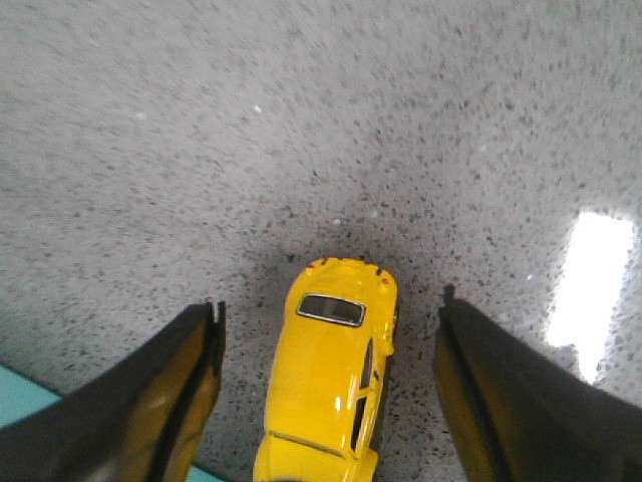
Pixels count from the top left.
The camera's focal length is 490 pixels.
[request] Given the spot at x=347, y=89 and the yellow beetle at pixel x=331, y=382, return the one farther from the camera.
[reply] spot at x=347, y=89
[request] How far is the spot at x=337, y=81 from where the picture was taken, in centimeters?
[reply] 24.0
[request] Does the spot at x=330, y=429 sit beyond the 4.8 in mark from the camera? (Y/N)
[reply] Y
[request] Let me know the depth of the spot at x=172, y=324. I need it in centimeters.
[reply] 10.1
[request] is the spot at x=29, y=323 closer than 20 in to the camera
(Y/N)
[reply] Y
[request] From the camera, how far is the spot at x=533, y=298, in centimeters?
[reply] 20.1
